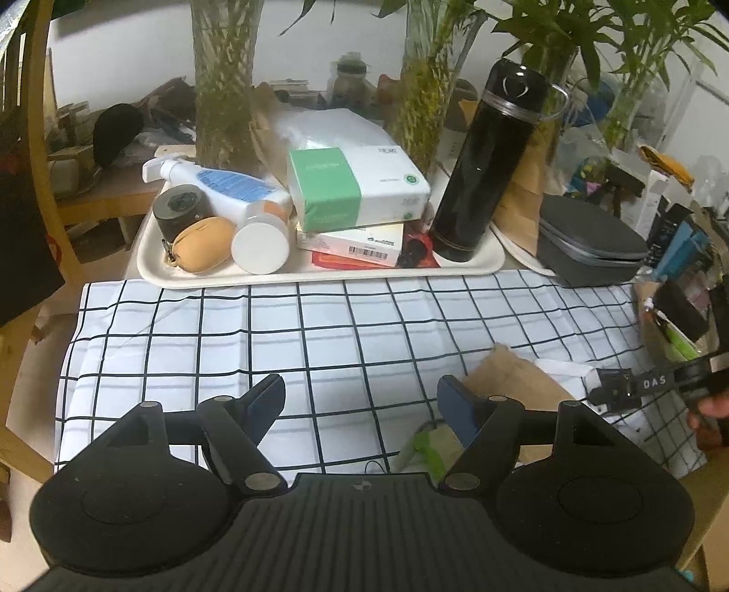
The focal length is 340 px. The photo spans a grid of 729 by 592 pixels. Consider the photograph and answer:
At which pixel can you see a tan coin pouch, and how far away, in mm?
(202, 243), 287 mm

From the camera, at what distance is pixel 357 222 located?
332mm

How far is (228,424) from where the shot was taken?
8.2cm

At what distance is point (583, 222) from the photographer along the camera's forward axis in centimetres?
38.8

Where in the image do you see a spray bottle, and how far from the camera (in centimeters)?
[218,186], 34.0 centimeters

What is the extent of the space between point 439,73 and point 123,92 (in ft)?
2.816

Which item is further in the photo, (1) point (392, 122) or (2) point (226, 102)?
(1) point (392, 122)

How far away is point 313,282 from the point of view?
33.0cm

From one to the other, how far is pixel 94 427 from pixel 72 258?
44.2 centimetres

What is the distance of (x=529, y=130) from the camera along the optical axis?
0.272 meters

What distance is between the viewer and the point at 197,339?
0.263 meters

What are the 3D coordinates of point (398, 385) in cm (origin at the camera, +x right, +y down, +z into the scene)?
(3.1, 6.8, 27.4)

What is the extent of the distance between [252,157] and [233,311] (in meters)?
0.214

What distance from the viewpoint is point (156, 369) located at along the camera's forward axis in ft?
0.777

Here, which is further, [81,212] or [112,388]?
[81,212]

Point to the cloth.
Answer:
(273,337)

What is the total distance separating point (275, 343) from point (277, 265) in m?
0.074

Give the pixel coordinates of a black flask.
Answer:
(487, 168)

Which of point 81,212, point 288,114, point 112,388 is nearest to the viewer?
point 112,388

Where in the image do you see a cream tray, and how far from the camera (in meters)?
(316, 272), 0.324 meters

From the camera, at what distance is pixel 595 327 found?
1.191ft

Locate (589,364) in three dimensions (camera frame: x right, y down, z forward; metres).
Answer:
(0.262, 0.070, 0.321)
